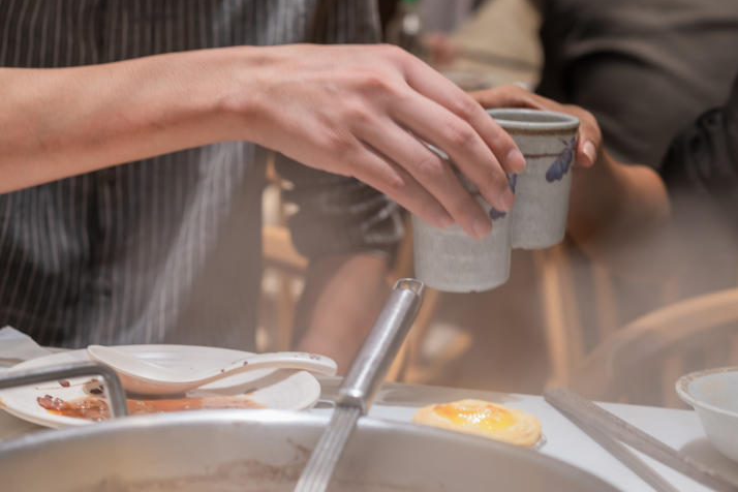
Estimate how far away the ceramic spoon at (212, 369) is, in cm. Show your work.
Edge pixels: (96, 361), (334, 361)
Physical size across the view ~ 18.9 cm
Apparent size = 334 - 96 = 238 px
Focal length ~ 990 px
Depth = focal length * physical size / apparent size = 990 * 18.9 / 238 = 78.6 cm
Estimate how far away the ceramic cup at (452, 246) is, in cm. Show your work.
Edge pixels: (413, 245), (511, 245)
Physical size across the view ~ 8.1 cm
Apparent size = 511 - 413 = 98 px
Depth = focal length * physical size / apparent size = 990 * 8.1 / 98 = 81.8 cm
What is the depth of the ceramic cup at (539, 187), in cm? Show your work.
Edge pixels: (532, 109), (532, 250)
Physical size across the view ~ 12.1 cm
Apparent size = 250 - 109 = 141 px
Depth = focal length * physical size / apparent size = 990 * 12.1 / 141 = 85.0 cm
